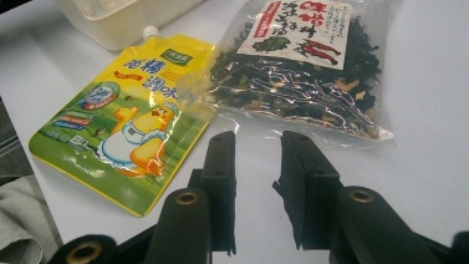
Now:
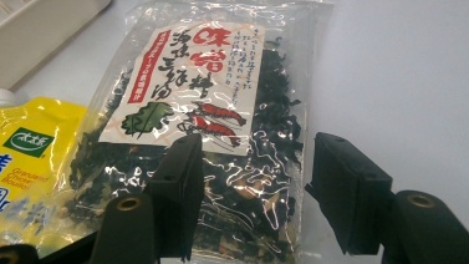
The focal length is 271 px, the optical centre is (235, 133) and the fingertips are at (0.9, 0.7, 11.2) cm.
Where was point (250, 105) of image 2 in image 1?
[343, 45]
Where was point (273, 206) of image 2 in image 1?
[361, 97]
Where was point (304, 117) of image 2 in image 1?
[381, 56]
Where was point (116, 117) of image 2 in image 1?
[247, 43]
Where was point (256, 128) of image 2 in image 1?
[348, 58]
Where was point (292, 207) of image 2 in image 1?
[374, 101]
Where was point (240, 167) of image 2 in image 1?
[338, 75]
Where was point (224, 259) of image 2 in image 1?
[325, 127]
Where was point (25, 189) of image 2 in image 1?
[175, 82]
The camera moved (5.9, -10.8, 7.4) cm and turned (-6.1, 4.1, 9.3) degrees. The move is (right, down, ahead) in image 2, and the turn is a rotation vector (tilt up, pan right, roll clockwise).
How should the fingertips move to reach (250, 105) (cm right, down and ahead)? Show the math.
In image 1: (343, 45)
Lens distortion: small
Without the rotation = (343, 45) rotated by (6.1, -4.1, -9.3) degrees = (307, -1)
Disparity in y = -1 − 105 = -106 px
Pixels from centre = -1 − 133 = -134 px
Depth = (focal length × move down − pixels from centre × move ahead) / disparity = (271 × (-10.8) − (-134) × 7.4) / (-106) = (-2926.8 − (-991.6)) / (-106) = -1935.2 / (-106) = 18.3 cm
Right of the camera = (x − centre x) × depth / focal length = (250 − 235) × 18.3 / 271 = 1.0 cm
Down from the camera = (y − centre y) × depth / focal length = (105 − 133) × 18.3 / 271 = -1.9 cm
From the fingertips = (right, down, depth) − fingertips = (1.0, -1.9, 18.3) − (0.9, 0.7, 11.2) = (0.1, -2.6, 7.1) cm
Would the fingertips close on that exact spot? no
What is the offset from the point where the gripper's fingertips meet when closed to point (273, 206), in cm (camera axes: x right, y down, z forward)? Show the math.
In image 1: (361, 97)
Lens distortion: small
Without the rotation = (361, 97) rotated by (6.1, -4.1, -9.3) degrees = (331, 50)
Disparity in y = 50 − 206 = -156 px
Pixels from centre = 50 − 133 = -83 px
Depth = (focal length × move down − pixels from centre × move ahead) / disparity = (271 × (-10.8) − (-83) × 7.4) / (-156) = (-2926.8 − (-614.2)) / (-156) = -2312.6 / (-156) = 14.8 cm
Right of the camera = (x − centre x) × depth / focal length = (273 − 235) × 14.8 / 271 = 2.1 cm
Down from the camera = (y − centre y) × depth / focal length = (206 − 133) × 14.8 / 271 = 4.0 cm
From the fingertips = (right, down, depth) − fingertips = (2.1, 4.0, 14.8) − (0.9, 0.7, 11.2) = (1.2, 3.3, 3.6) cm
Would the fingertips close on that exact spot? no
